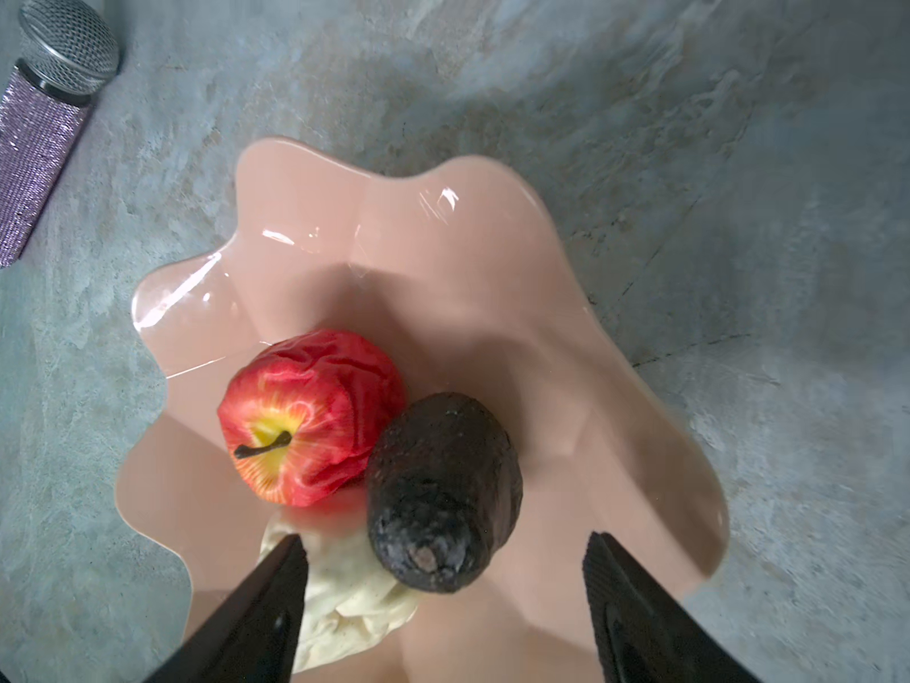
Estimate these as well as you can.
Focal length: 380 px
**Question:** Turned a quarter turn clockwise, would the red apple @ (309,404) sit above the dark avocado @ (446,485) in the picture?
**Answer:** Yes.

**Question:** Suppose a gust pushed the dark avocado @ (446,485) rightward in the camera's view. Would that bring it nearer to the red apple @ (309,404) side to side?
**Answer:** No.

